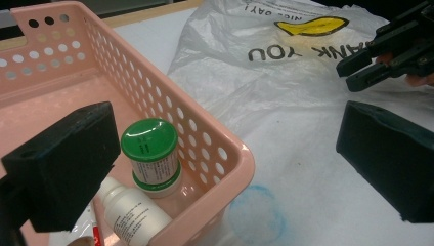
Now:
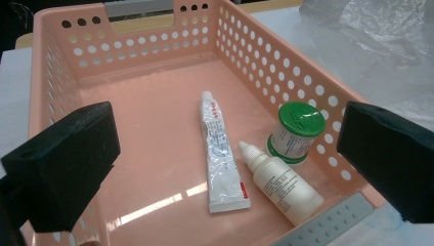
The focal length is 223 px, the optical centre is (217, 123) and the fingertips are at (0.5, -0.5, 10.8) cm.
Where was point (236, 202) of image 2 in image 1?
out of view
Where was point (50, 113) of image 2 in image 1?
out of view
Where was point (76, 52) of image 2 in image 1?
out of view
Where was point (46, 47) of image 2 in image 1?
out of view
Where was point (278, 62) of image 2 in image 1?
[136, 74]
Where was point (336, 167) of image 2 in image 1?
[208, 173]
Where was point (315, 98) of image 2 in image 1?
[169, 111]
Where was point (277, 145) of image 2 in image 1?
[136, 172]
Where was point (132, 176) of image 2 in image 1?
out of view
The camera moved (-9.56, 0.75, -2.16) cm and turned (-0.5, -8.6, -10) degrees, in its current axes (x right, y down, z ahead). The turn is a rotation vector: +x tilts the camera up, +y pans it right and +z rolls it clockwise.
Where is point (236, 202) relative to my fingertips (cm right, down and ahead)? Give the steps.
Same point in image 1: out of view, so can't triangulate
Depth by eye ≈ 18.0 cm
Right of the camera = (x − centre x) × depth / focal length = (236 − 217) × 18.0 / 223 = 1.5 cm
Down from the camera = (y − centre y) × depth / focal length = (202 − 123) × 18.0 / 223 = 6.4 cm
Offset = (right, down, depth) − fingertips = (1.5, 6.4, 18.0) − (0.5, -0.5, 10.8) = (1.0, 6.9, 7.2) cm
Between the fingers? no
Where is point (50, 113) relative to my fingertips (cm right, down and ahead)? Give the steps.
Same point in image 1: out of view, so can't triangulate
Depth by eye ≈ 14.5 cm
Right of the camera = (x − centre x) × depth / focal length = (50 − 217) × 14.5 / 223 = -10.9 cm
Down from the camera = (y − centre y) × depth / focal length = (113 − 123) × 14.5 / 223 = -0.7 cm
Offset = (right, down, depth) − fingertips = (-10.9, -0.7, 14.5) − (0.5, -0.5, 10.8) = (-11.4, -0.2, 3.7) cm
Between the fingers? no
